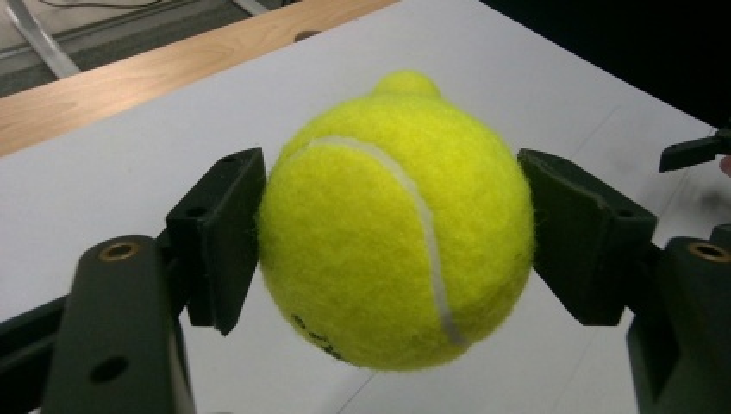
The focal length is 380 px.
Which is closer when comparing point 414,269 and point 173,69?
point 414,269

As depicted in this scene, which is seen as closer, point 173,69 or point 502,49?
point 173,69

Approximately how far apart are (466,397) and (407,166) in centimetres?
20.0

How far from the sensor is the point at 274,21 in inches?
19.01

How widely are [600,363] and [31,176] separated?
42.7 centimetres

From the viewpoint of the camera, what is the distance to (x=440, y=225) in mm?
75

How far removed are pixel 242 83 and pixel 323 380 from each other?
0.286 metres

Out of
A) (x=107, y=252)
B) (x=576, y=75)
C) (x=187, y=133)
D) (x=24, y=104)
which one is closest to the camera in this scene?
(x=107, y=252)

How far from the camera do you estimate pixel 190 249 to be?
7.6 cm

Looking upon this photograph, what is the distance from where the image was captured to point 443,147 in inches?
3.11

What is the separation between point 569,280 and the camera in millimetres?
88

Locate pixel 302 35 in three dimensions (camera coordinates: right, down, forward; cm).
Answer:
(-8.0, -21.8, 47.2)

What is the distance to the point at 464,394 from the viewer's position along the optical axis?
0.226 meters

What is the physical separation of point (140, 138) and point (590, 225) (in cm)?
33.5

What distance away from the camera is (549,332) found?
258 mm

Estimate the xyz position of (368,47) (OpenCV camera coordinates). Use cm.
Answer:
(0.3, -18.7, 43.7)

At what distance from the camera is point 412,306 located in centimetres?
7.9

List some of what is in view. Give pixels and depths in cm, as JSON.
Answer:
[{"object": "yellow-green tennis ball", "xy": [395, 228], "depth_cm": 7.5}]
